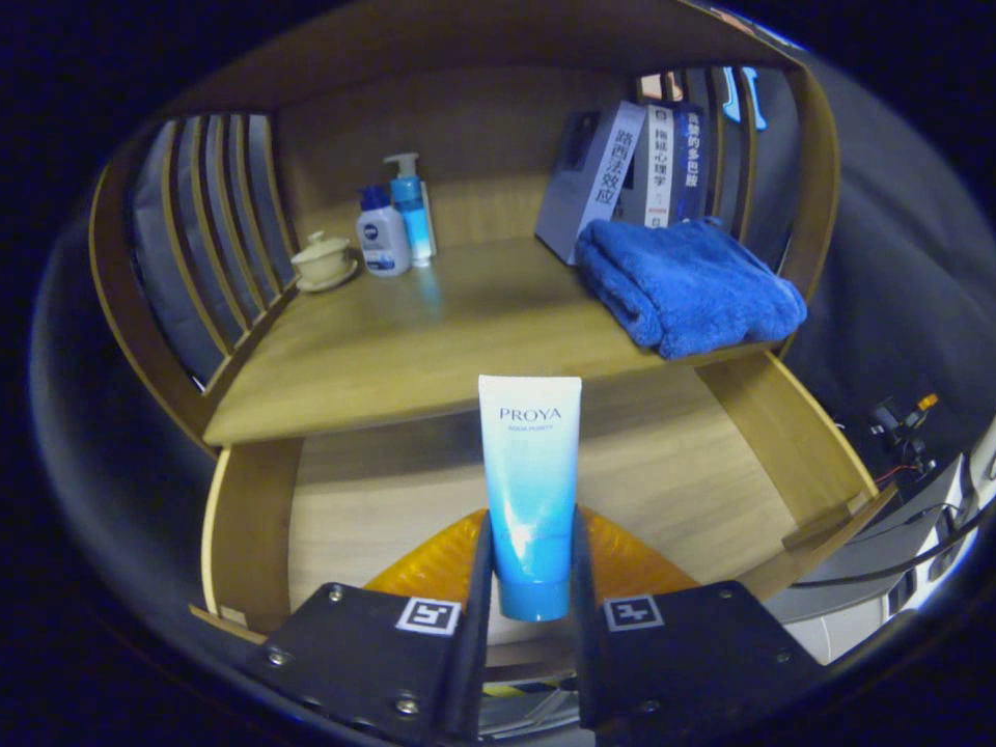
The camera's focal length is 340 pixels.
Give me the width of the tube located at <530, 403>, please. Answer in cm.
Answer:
3 centimeters, roughly.
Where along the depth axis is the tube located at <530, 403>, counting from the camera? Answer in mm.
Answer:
Around 119 millimeters.
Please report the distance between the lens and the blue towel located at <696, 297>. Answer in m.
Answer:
Approximately 0.21 meters.
